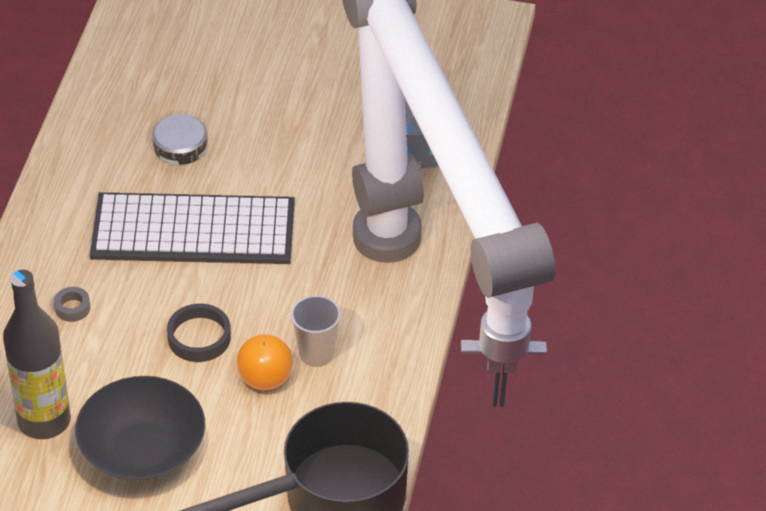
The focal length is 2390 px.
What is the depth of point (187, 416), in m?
3.37
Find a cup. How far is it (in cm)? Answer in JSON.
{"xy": [316, 329], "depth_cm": 347.1}
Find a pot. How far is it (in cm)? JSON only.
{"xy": [335, 464], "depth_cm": 333.7}
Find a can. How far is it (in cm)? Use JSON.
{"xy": [179, 140], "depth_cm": 371.4}
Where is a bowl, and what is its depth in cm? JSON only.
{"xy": [140, 427], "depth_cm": 337.7}
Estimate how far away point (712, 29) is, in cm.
533.8
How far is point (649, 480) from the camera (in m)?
4.51
